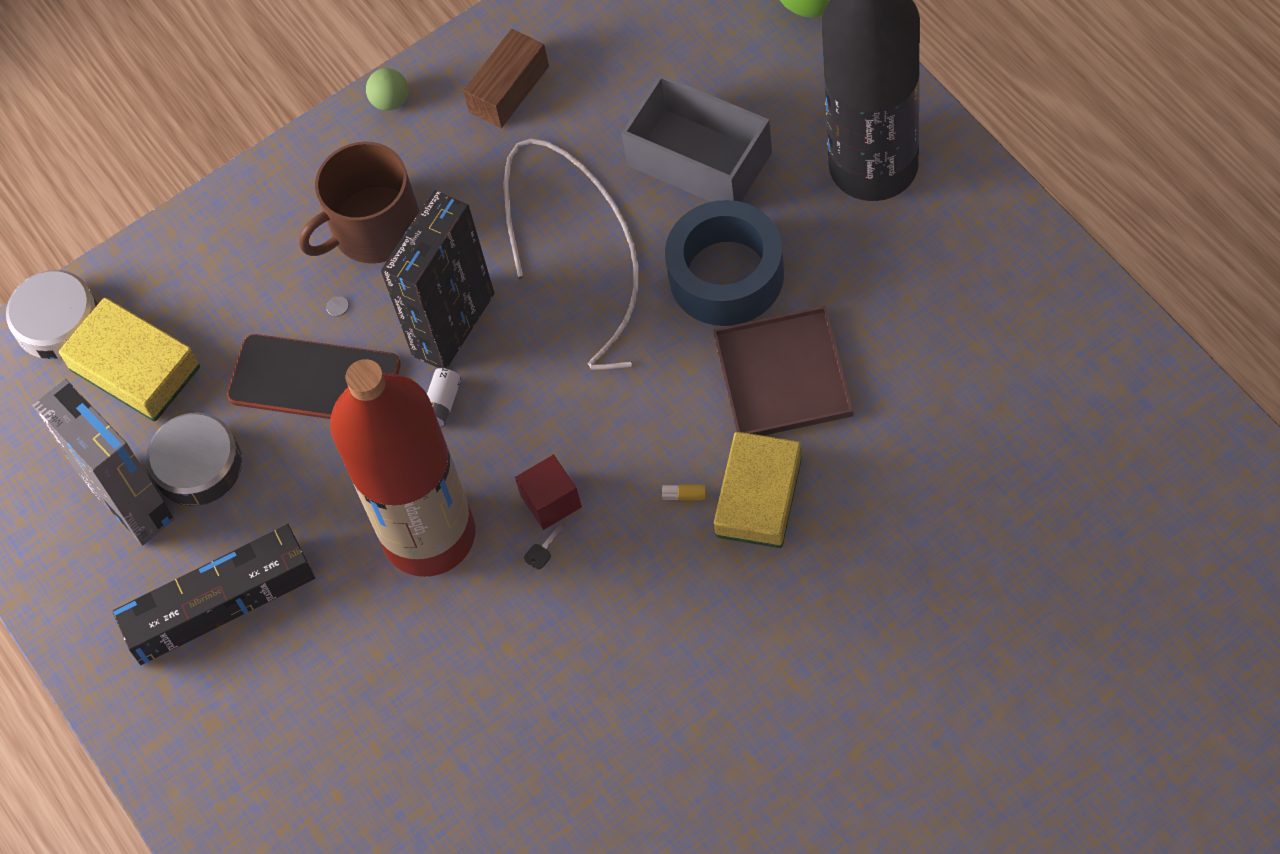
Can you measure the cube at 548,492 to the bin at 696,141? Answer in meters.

0.42 m

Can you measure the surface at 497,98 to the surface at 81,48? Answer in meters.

1.35 m

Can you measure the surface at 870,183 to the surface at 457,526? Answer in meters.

0.53 m

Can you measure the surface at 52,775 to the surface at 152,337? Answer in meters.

0.93 m

